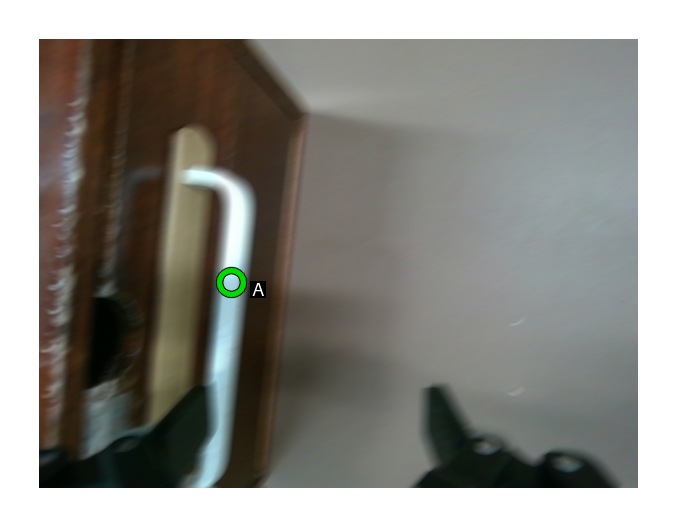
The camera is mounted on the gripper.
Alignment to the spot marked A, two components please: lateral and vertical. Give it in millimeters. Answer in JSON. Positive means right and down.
{"right_mm": -42, "down_mm": -54}

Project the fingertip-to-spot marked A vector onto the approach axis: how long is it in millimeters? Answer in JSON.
{"answer_mm": 14}

